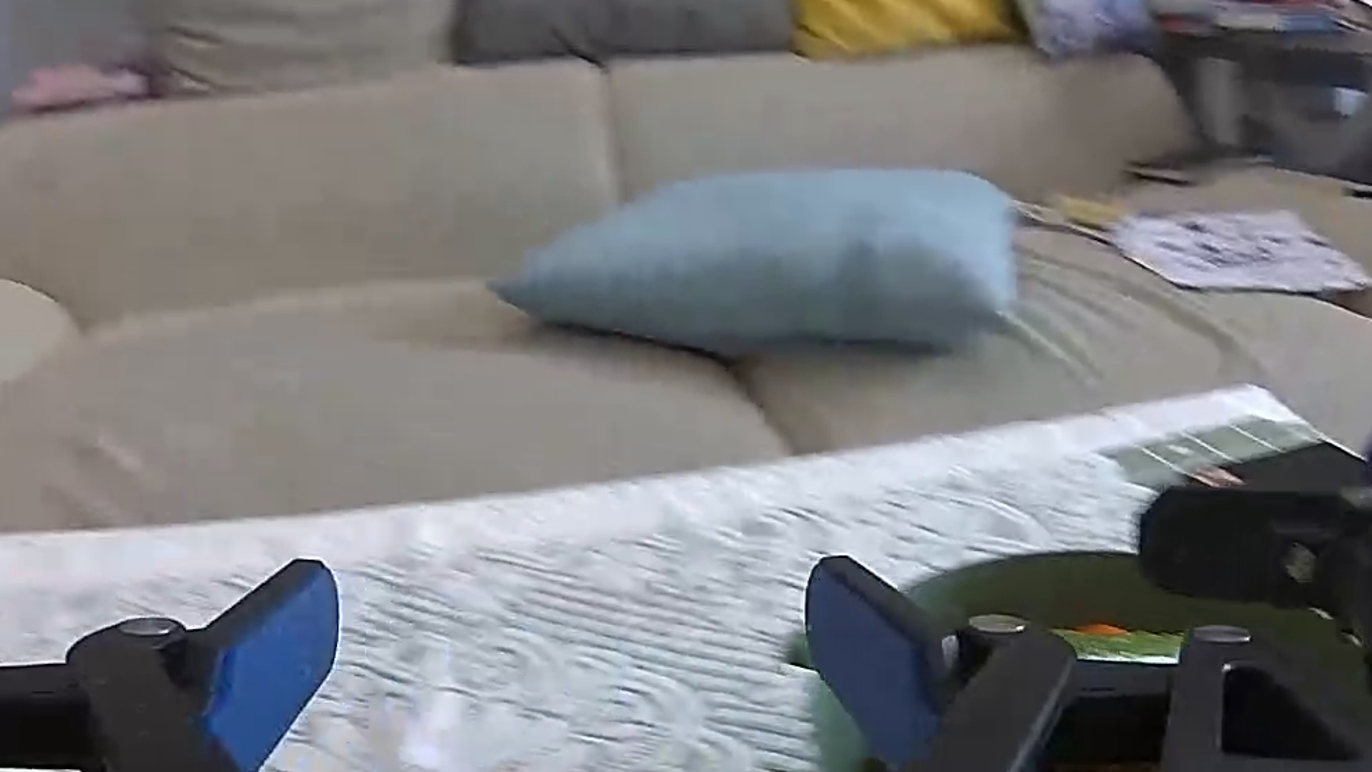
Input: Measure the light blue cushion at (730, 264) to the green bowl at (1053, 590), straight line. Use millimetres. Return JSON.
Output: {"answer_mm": 547}
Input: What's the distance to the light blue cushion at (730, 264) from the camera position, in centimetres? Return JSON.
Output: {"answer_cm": 87}
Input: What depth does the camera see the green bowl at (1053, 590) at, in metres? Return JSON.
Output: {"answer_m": 0.35}
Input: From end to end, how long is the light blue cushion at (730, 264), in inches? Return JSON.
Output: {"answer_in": 17}
